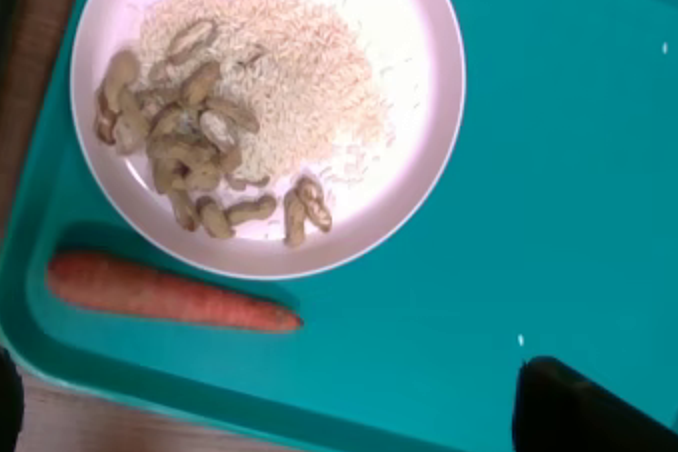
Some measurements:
**A stop to keep the carrot from being dragged toward the gripper should go on which side of the carrot, left or right, in the camera's view?**
Right.

**In a right-to-left scan of the image, is the carrot met before or after the midpoint?**
After.

